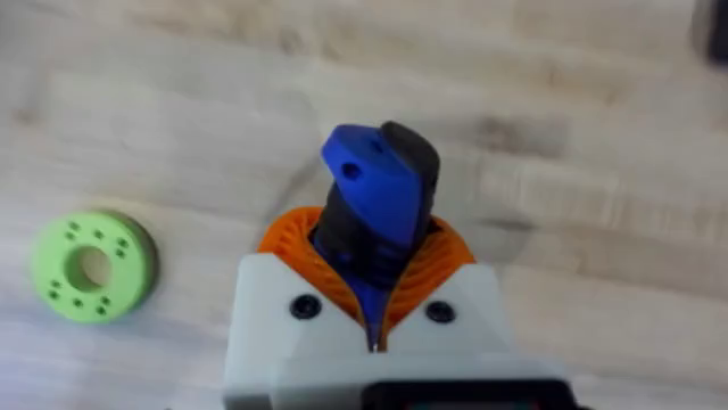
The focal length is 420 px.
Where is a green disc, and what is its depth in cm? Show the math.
Location: (97, 234)
Opposite edges: (93, 212), (93, 321)
Size in pixels = 321 − 212 = 109 px
Physical size ≈ 8.8 cm
Depth = focal length × physical size ÷ size in pixels = 420 × 8.8 ÷ 109 = 33.9 cm
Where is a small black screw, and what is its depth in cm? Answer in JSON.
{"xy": [307, 303], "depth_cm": 13.6}
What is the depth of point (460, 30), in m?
0.335
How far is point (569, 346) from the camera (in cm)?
37.0
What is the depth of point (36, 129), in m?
0.332
